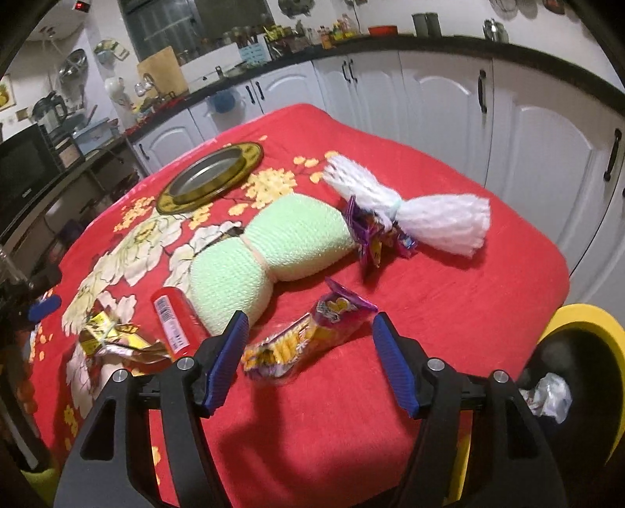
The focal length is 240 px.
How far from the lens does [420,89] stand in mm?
615

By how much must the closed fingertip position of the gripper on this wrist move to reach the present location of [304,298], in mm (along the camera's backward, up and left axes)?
(-35, 8, 6)

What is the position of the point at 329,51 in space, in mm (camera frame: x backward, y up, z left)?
(-943, 1110, -100)

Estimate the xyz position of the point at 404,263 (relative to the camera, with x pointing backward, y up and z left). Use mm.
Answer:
(-160, -5, -66)

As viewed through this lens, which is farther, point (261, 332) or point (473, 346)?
point (261, 332)

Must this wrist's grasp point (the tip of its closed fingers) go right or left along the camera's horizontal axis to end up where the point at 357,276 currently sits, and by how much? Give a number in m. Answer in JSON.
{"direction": "right", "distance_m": 0.031}

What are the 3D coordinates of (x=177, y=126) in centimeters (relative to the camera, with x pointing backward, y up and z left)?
(-114.8, 79.6, 82.1)

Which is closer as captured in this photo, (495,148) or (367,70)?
(495,148)

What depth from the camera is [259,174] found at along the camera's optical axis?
301mm

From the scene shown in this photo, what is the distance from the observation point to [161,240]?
0.853ft

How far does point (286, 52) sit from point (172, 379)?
2.105m

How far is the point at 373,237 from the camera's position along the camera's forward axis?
5.59 inches

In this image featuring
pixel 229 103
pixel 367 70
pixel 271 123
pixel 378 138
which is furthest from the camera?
pixel 229 103

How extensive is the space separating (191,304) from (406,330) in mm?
164

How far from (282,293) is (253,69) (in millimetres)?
1529

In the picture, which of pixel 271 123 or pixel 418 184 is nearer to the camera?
pixel 418 184

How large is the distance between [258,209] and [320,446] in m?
0.225

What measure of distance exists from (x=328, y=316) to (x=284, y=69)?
1.594m

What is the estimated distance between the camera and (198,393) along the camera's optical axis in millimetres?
63

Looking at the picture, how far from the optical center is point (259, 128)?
437mm

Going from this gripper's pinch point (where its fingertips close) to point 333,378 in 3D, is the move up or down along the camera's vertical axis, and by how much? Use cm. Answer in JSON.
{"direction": "down", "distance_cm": 3.2}

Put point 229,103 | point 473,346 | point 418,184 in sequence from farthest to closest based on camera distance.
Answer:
point 229,103, point 418,184, point 473,346

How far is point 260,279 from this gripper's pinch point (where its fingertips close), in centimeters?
4.5

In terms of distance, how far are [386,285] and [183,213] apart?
0.878 feet

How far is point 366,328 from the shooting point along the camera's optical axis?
0.449ft

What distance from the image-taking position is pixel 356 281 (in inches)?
6.41

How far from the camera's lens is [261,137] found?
1.313ft
